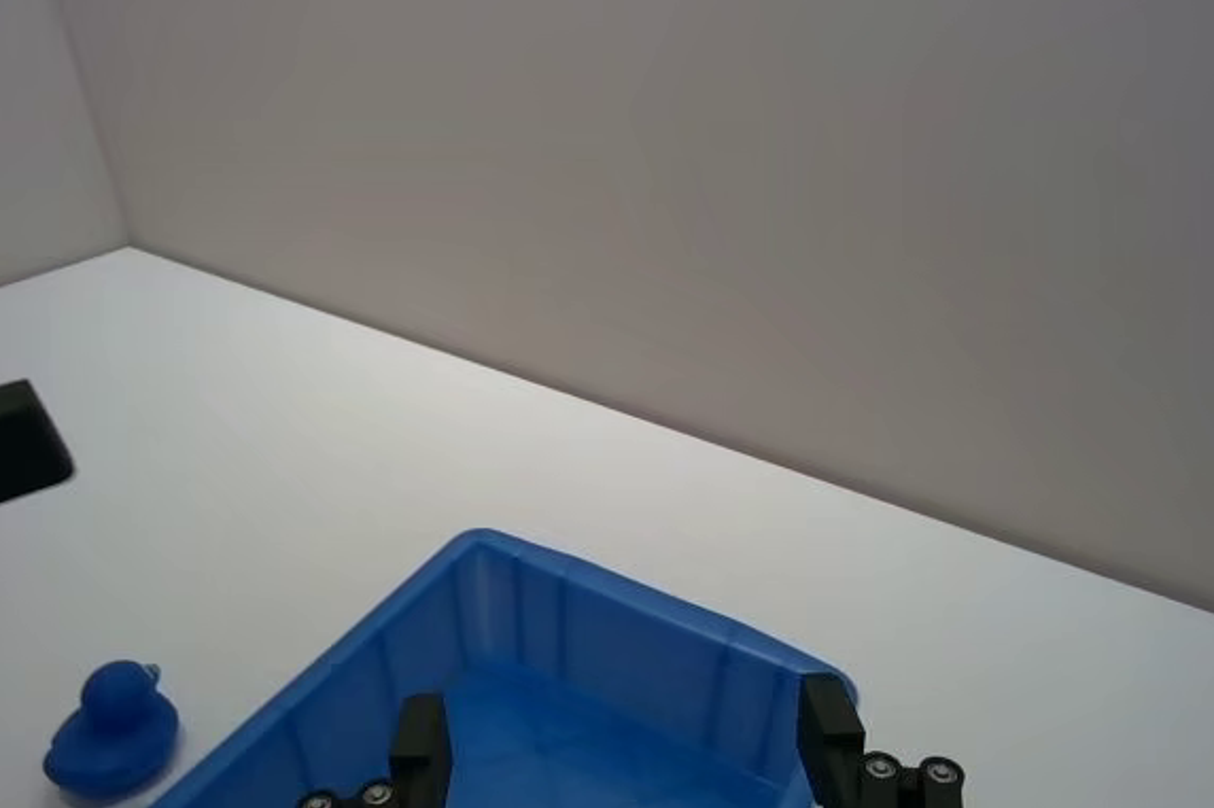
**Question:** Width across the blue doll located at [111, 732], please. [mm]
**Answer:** 43 mm or so.

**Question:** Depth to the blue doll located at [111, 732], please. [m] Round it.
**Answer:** About 0.33 m from the camera.

